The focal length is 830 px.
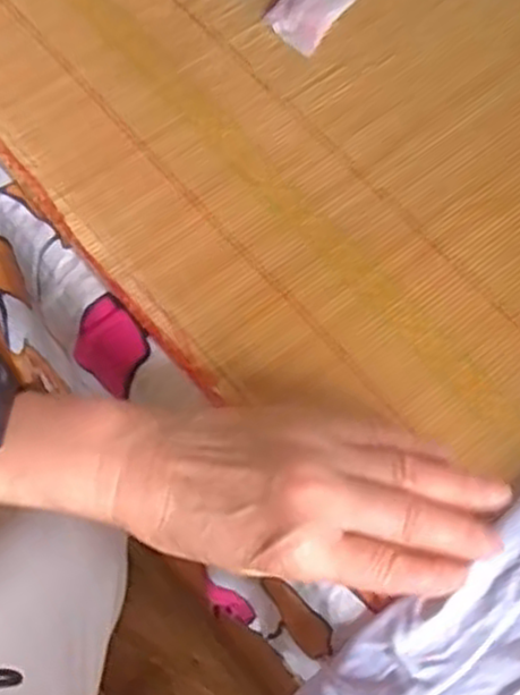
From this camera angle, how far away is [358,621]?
1.198ft

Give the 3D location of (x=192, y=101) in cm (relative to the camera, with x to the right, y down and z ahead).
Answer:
(-3.9, -13.7, 49.1)

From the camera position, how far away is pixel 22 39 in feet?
1.661

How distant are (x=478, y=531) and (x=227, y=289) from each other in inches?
6.95

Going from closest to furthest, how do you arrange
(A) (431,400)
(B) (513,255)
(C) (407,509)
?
(C) (407,509) < (A) (431,400) < (B) (513,255)

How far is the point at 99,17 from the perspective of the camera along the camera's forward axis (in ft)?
1.703

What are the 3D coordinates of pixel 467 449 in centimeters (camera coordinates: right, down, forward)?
(10.0, 5.0, 39.7)

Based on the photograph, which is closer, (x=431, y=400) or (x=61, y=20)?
(x=431, y=400)

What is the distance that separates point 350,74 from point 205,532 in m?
0.307

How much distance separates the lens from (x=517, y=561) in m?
0.360

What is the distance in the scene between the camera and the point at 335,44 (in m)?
0.515

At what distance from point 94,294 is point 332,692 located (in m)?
0.232

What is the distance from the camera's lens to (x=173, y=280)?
434 mm

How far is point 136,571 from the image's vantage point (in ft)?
2.499

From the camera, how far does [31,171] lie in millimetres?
462

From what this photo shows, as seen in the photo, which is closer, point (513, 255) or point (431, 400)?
point (431, 400)

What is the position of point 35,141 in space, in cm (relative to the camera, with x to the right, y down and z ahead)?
(-12.4, -11.1, 47.4)

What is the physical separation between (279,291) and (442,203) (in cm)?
10.8

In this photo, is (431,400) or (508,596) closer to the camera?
(508,596)

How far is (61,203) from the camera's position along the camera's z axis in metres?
0.452

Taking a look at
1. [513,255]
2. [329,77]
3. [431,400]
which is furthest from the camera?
[329,77]

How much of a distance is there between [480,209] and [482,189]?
0.013m

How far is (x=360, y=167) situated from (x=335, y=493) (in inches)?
8.89
